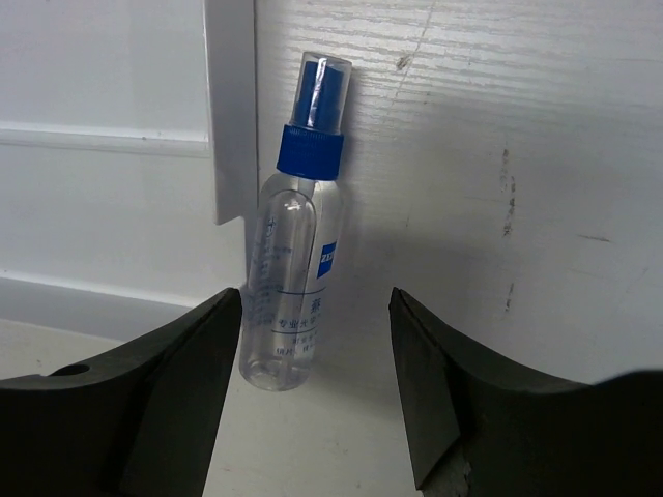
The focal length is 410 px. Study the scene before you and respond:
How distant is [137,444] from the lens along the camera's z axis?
7.2 centimetres

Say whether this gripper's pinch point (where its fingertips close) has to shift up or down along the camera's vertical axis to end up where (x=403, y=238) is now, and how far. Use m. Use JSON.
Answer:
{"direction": "up", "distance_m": 0.023}

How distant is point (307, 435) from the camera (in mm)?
210

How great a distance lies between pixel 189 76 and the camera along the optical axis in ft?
0.526

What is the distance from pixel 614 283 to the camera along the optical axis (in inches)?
6.03

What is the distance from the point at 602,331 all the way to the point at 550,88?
96 mm

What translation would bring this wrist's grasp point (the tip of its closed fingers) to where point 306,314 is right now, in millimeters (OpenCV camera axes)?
(-4, 7, 11)

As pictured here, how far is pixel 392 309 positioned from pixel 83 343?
18.0 centimetres

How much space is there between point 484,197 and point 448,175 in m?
0.016

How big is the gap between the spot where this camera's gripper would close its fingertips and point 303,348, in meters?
0.030

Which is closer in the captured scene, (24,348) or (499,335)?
(499,335)

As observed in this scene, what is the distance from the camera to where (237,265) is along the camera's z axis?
184mm

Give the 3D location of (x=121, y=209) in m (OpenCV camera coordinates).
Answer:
(-0.098, -0.021, 0.188)

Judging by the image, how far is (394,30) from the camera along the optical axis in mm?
142

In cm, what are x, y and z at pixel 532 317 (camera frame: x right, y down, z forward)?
(8.2, 2.6, 16.4)

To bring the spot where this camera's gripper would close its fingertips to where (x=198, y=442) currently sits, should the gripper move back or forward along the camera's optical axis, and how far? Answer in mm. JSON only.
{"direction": "back", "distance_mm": 44}

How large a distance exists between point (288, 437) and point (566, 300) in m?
0.150

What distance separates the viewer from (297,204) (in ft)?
0.477

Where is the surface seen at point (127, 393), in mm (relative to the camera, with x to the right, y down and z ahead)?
(-35, 24, 69)

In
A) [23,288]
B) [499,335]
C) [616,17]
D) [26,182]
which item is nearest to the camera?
[616,17]

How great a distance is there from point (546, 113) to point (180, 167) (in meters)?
0.145

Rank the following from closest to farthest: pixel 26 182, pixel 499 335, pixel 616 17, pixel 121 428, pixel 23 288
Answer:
pixel 121 428 → pixel 616 17 → pixel 499 335 → pixel 26 182 → pixel 23 288

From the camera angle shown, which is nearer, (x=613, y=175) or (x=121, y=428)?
(x=121, y=428)

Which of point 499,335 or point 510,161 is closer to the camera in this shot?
point 510,161

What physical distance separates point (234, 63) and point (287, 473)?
0.205 metres

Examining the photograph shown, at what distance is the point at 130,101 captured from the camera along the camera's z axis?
0.556 ft

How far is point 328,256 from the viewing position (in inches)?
6.11
